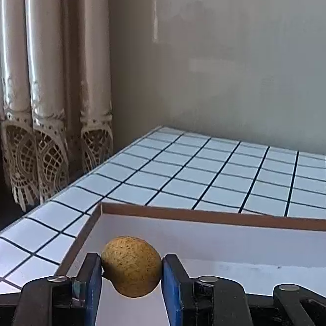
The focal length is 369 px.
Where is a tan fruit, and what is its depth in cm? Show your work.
Pixel: (131, 266)
Opposite edges: (108, 242), (154, 288)
Size in the image = sqrt((154 - 108)^2 + (288 - 242)^2) = 65 px
Physical size: about 2.7 cm
Depth = focal length * physical size / size in the image = 369 * 2.7 / 65 = 15.3 cm
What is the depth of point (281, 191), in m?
0.41
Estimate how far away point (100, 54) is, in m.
0.60
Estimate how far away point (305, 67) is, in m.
0.51
